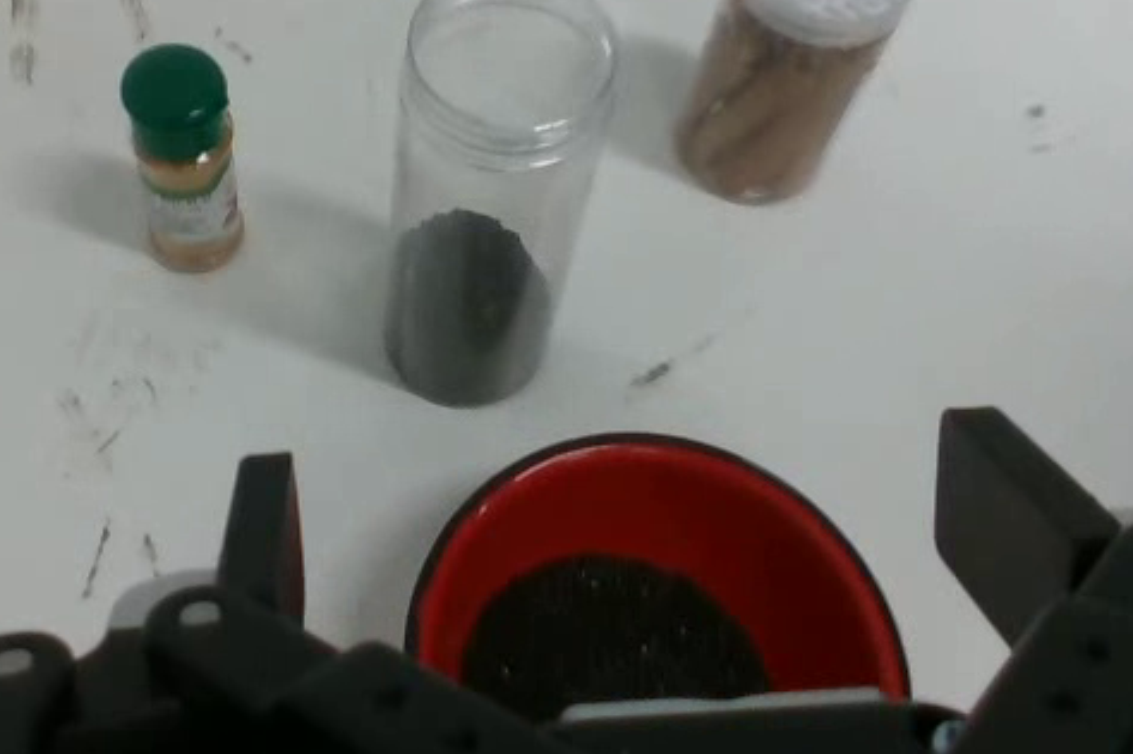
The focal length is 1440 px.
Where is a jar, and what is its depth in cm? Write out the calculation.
Location: (511, 46)
Edge pixels: (397, 179), (588, 192)
Span in pixels = sqrt((588 - 397)^2 + (192 - 179)^2) = 191 px
Real span: about 5.9 cm
Depth = focal length * real span / span in pixels = 1440 * 5.9 / 191 = 44.5 cm
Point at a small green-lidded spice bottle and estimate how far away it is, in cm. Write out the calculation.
Location: (171, 82)
Edge pixels: (140, 167), (231, 148)
Span in pixels = sqrt((231 - 140)^2 + (167 - 148)^2) = 93 px
Real span: about 3.3 cm
Depth = focal length * real span / span in pixels = 1440 * 3.3 / 93 = 51.1 cm
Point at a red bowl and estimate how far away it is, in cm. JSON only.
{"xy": [664, 501], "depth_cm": 49.3}
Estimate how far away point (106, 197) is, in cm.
59.6
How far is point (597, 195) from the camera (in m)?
0.604
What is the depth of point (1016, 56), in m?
0.647
